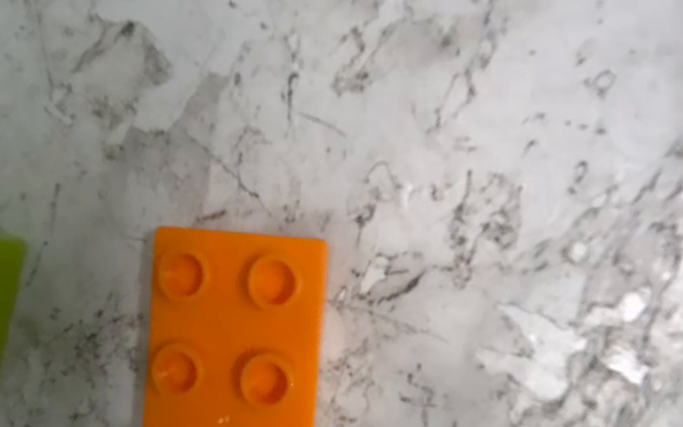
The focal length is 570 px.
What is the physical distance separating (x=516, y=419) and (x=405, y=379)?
0.020m

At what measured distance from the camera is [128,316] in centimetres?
10.2

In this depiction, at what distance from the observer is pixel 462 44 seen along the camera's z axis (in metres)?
0.106

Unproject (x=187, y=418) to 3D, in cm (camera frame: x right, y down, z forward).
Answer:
(-2.7, 3.4, 9.5)

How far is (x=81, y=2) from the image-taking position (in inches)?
4.21

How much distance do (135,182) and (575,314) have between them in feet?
0.269

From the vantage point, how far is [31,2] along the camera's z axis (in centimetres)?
10.7

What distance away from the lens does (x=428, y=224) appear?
0.341 feet

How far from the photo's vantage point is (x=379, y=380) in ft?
0.333

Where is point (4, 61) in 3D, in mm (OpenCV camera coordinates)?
(-65, -27, 106)

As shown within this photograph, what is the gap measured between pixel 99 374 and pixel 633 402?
0.096 meters

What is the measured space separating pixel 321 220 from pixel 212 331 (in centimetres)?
2.7

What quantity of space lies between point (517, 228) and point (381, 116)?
0.030 m

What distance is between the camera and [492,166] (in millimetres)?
105

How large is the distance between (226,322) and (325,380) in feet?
0.069

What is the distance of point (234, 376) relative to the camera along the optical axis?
95mm

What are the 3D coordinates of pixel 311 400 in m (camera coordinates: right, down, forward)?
(-0.005, 0.031, 0.095)

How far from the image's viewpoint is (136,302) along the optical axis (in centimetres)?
10.3
